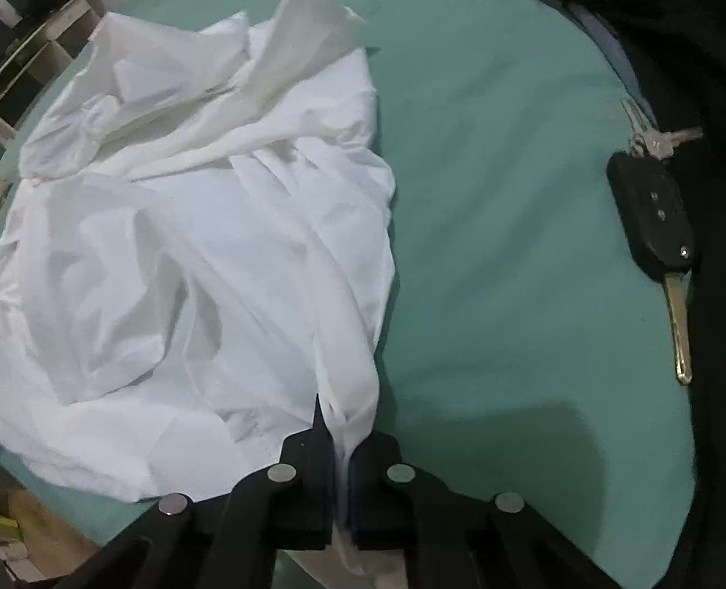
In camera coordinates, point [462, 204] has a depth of 5.9 in.
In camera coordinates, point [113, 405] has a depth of 5.3 in.
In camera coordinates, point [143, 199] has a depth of 6.4 in.
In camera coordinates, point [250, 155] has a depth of 6.7 in.
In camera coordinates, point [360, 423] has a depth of 3.9 in.
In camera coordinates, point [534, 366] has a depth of 4.9 in.
